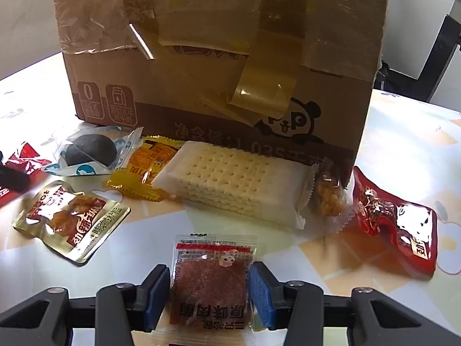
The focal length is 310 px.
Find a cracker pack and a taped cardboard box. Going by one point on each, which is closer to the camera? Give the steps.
Cracker pack: at (231, 181), depth ≈ 20.8 cm
Taped cardboard box: at (218, 22), depth ≈ 18.4 cm
Depths: 18.4 < 20.8
Closer to the camera: taped cardboard box
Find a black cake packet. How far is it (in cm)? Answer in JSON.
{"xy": [91, 152], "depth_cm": 23.4}
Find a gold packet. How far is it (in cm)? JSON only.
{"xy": [72, 219], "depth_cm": 20.8}
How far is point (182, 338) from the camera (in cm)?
13.6
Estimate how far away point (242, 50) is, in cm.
19.0
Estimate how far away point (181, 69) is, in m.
0.223
